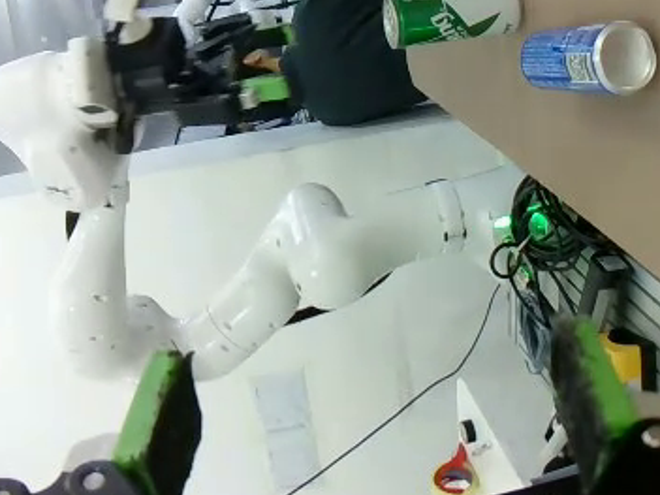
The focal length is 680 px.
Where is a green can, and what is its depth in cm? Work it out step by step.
Position in the image: (454, 17)
Opposite edges: (383, 24), (521, 8)
Span in pixels = sqrt((521 - 383)^2 + (24 - 8)^2) = 139 px
Real span ≈ 14.0 cm
Distance = focal length * real span / span in pixels = 680 * 14.0 / 139 = 68.5 cm
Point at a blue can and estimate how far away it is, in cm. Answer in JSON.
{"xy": [591, 57], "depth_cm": 45.2}
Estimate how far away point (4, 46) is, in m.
3.430
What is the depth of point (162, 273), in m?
1.906
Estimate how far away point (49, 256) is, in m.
1.869
